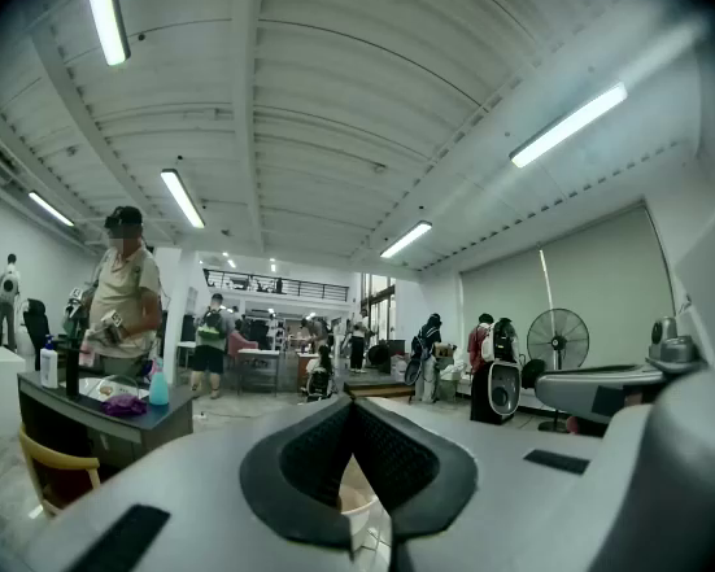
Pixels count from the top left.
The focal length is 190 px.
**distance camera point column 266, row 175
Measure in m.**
2.025 m

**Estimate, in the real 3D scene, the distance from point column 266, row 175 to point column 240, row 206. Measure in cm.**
84.1 cm

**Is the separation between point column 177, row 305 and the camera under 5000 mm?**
Yes

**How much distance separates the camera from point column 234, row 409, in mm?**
2041 mm

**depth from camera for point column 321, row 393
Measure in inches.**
98.0 in

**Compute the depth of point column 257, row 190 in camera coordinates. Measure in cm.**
223.0 cm

